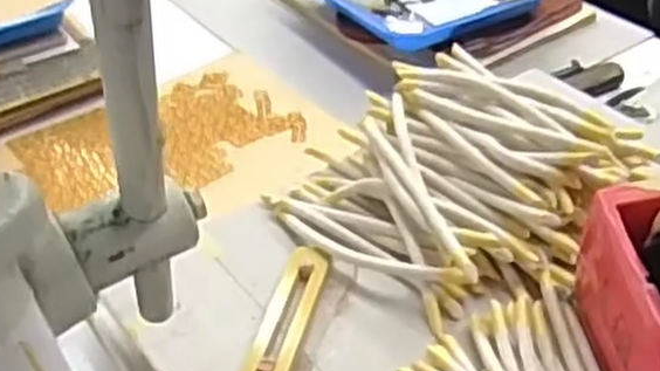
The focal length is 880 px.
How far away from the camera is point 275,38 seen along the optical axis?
1.009 metres

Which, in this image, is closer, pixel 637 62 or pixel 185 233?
pixel 185 233

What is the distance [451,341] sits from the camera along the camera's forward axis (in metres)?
0.557

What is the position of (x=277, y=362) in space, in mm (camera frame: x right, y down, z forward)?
(-33, 114, 561)

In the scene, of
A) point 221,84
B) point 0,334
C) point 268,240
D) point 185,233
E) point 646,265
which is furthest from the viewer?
point 221,84

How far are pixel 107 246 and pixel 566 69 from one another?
623mm

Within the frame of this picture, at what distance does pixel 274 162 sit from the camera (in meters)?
0.837

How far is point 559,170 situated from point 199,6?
60.7 cm

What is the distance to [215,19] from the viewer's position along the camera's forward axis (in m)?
1.054

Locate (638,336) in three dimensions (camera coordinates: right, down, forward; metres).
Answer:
(0.170, 0.083, 0.464)

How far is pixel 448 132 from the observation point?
25.71 inches

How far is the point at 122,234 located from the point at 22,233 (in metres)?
0.073

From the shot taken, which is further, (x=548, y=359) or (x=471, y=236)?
(x=471, y=236)

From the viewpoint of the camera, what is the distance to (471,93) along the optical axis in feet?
2.253

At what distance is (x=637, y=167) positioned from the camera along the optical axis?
24.72 inches

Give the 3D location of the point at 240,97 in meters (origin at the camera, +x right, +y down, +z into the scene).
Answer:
(-0.089, -0.088, 0.927)

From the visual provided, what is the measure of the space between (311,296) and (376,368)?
0.258 feet

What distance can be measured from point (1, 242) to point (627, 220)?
0.354 meters

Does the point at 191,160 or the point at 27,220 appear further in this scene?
the point at 191,160

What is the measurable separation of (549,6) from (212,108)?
0.375 meters

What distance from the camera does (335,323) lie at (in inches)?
23.17

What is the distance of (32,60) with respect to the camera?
3.107ft

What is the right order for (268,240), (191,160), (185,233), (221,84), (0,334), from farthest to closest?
(221,84) → (191,160) → (268,240) → (185,233) → (0,334)
